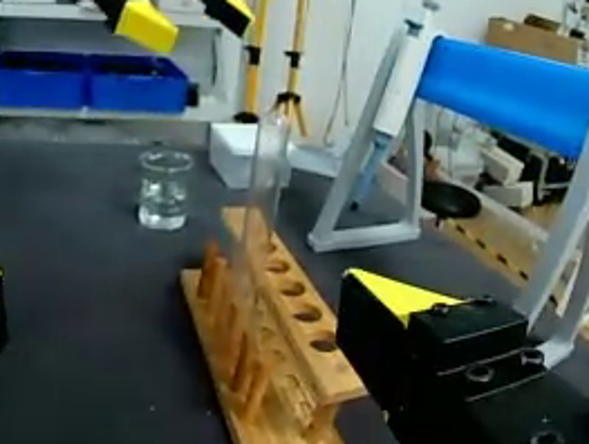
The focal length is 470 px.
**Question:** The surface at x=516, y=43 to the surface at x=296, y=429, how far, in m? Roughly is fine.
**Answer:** about 3.37 metres

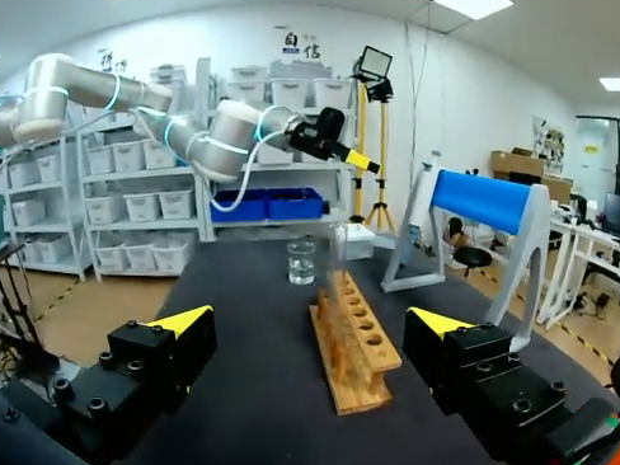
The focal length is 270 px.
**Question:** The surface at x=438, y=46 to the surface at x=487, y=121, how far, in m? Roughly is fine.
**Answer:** about 1.13 metres

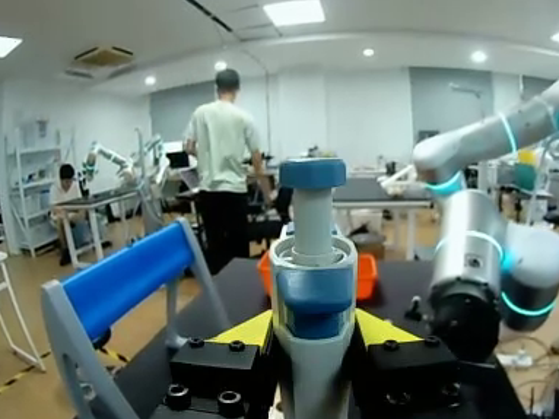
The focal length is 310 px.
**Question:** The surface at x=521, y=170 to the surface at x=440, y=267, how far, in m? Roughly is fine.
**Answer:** about 2.73 metres

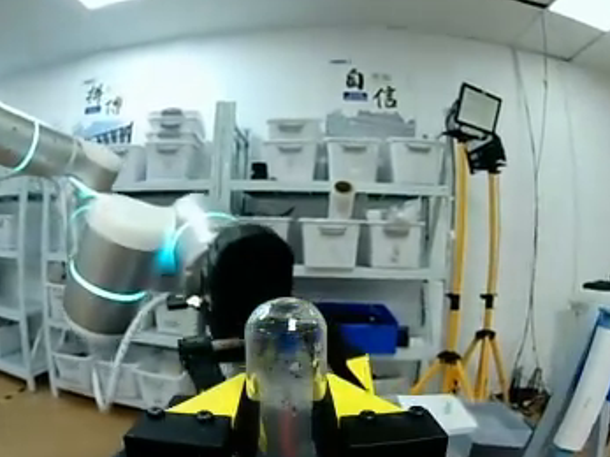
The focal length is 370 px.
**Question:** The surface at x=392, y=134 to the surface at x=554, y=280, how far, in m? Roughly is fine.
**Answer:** about 1.56 metres

